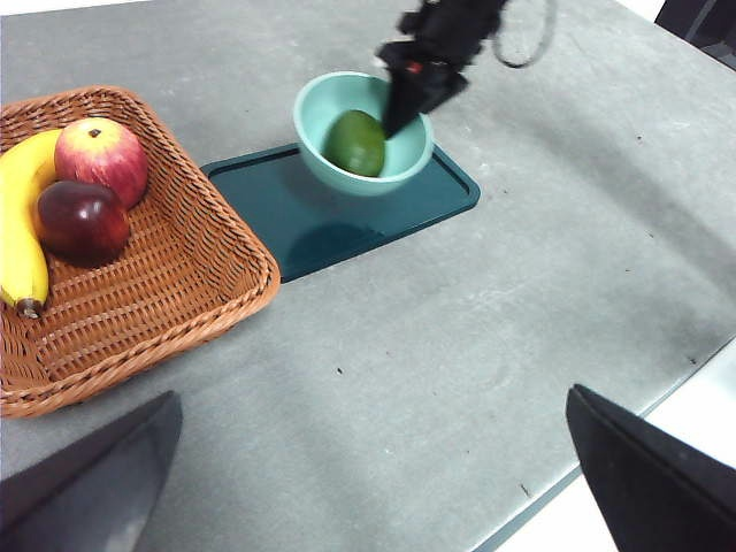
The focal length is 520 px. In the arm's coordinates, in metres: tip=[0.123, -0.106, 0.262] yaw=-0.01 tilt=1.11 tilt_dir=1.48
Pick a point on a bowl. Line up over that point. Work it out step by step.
Bowl: at (319, 100)
Where the gripper would land: below the image
Offset right in the image ≈ -0.033 m
Offset up in the image ≈ 0.388 m
Image right, in the arm's axes = (cos(yaw), sin(yaw)) = (cos(-0.01), sin(-0.01)) = (1.000, -0.010)
Image up, in the arm's axes = (-sin(yaw), cos(yaw)) = (0.010, 1.000)
Move = offset right × image right + offset up × image up = -0.033 × (1.000, -0.010) + 0.388 × (0.010, 1.000) = (-0.029, 0.388) m
Goal = tip + move = (0.123, -0.106) + (-0.029, 0.388) = (0.094, 0.282) m
Length of the move = √((-0.029)² + 0.388²) = 0.389 m
Lined up before the move (within 0.02 m)? 0.389 ≥ 0.02, so no
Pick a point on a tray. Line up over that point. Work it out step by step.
Tray: at (316, 220)
Where the gripper would land: below the image
Offset right in the image ≈ -0.025 m
Offset up in the image ≈ 0.322 m
Image right, in the arm's axes = (cos(yaw), sin(yaw)) = (cos(-0.01), sin(-0.01)) = (1.000, -0.010)
Image up, in the arm's axes = (-sin(yaw), cos(yaw)) = (0.010, 1.000)
Move = offset right × image right + offset up × image up = -0.025 × (1.000, -0.010) + 0.322 × (0.010, 1.000) = (-0.022, 0.322) m
Goal = tip + move = (0.123, -0.106) + (-0.022, 0.322) = (0.101, 0.216) m
Length of the move = √((-0.022)² + 0.322²) = 0.323 m
Lined up before the move (within 0.02 m)? 0.323 ≥ 0.02, so no
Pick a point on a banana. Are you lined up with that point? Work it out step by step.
Banana: at (20, 242)
Where the gripper would land: below the image
Offset right in the image ≈ -0.232 m
Offset up in the image ≈ 0.214 m
Image right, in the arm's axes = (cos(yaw), sin(yaw)) = (cos(-0.01), sin(-0.01)) = (1.000, -0.010)
Image up, in the arm's axes = (-sin(yaw), cos(yaw)) = (0.010, 1.000)
Move = offset right × image right + offset up × image up = -0.232 × (1.000, -0.010) + 0.214 × (0.010, 1.000) = (-0.230, 0.216) m
Goal = tip + move = (0.123, -0.106) + (-0.230, 0.216) = (-0.107, 0.110) m
Length of the move = √((-0.230)² + 0.216²) = 0.316 m
Lined up (within 0.02 m)? 0.316 ≥ 0.02, so no
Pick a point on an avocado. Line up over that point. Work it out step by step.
Avocado: at (355, 142)
Where the gripper would land: below the image
Offset right in the image ≈ 0.004 m
Offset up in the image ≈ 0.352 m
Image right, in the arm's axes = (cos(yaw), sin(yaw)) = (cos(-0.01), sin(-0.01)) = (1.000, -0.010)
Image up, in the arm's axes = (-sin(yaw), cos(yaw)) = (0.010, 1.000)
Move = offset right × image right + offset up × image up = 0.004 × (1.000, -0.010) + 0.352 × (0.010, 1.000) = (0.008, 0.352) m
Goal = tip + move = (0.123, -0.106) + (0.008, 0.352) = (0.131, 0.246) m
Length of the move = √(0.008² + 0.352²) = 0.352 m
Lined up before the move (within 0.02 m)? 0.352 ≥ 0.02, so no
